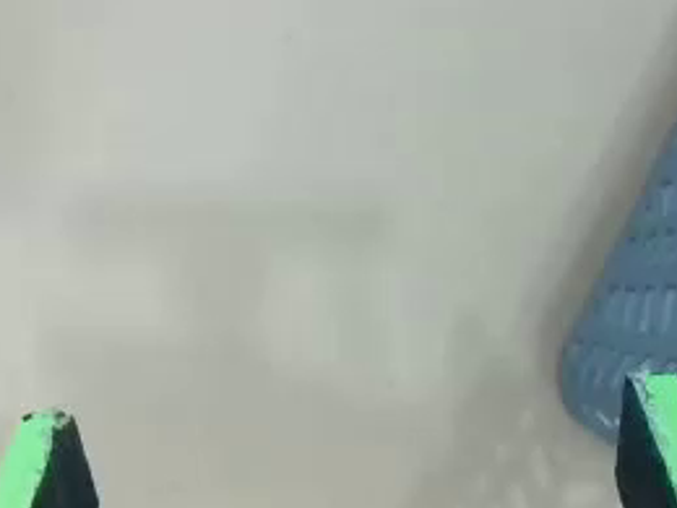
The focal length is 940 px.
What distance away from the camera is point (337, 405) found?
0.821ft

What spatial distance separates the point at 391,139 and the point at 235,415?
0.09 metres

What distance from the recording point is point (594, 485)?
25.9 centimetres

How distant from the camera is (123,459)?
0.796 feet

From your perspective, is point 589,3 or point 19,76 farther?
point 589,3

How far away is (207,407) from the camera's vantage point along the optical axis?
9.69 inches

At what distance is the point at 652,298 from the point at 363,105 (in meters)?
0.09

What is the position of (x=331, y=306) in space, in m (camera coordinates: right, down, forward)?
(-0.002, 0.014, 0.251)

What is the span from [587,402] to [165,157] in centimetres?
12.7

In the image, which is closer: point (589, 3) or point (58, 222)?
point (58, 222)

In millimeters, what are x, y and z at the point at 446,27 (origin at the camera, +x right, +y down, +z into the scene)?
(30, -63, 258)

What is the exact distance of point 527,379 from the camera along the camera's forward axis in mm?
257

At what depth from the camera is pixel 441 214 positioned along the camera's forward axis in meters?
0.26

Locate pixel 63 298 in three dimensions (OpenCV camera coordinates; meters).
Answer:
(-0.072, 0.012, 0.242)

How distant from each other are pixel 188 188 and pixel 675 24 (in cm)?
15.1

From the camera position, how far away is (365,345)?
0.826 feet

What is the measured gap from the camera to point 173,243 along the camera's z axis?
246mm

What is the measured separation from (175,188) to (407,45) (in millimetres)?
74

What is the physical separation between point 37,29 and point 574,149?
0.15 metres

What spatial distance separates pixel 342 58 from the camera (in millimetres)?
254
